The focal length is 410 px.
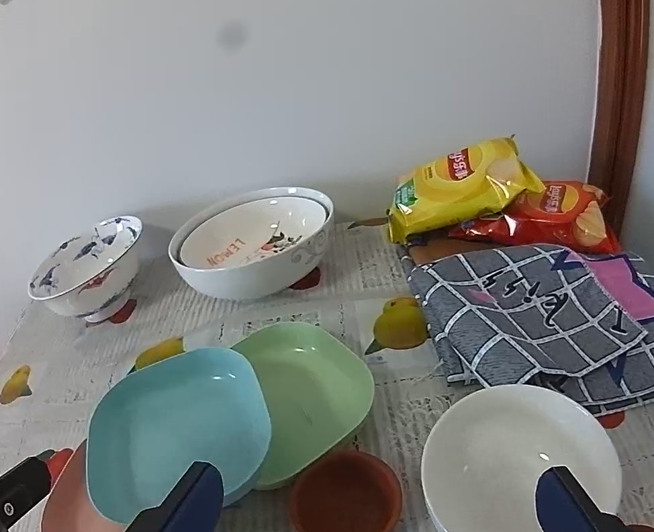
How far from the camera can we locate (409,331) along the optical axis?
37.5 centimetres

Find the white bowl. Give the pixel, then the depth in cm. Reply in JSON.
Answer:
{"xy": [513, 469], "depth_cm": 22.8}

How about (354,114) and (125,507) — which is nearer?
(125,507)

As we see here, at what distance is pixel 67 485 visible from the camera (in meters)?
0.26

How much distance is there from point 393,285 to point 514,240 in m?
0.15

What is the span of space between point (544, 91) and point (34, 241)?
815 mm

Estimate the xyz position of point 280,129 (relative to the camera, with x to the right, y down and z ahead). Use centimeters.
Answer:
(-6.5, -18.4, 53.6)

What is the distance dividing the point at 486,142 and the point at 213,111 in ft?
1.13

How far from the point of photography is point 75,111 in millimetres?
486

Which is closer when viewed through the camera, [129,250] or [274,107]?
[129,250]

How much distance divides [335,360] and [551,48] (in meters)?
0.52

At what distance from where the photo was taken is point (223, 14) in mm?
450

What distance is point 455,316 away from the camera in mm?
315

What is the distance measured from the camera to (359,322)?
1.290 ft

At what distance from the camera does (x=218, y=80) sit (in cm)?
49.6

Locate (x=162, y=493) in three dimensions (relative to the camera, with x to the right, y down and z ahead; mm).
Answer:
(-119, 147, 237)

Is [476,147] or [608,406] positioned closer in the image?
[608,406]

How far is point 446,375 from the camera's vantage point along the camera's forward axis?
0.31 metres
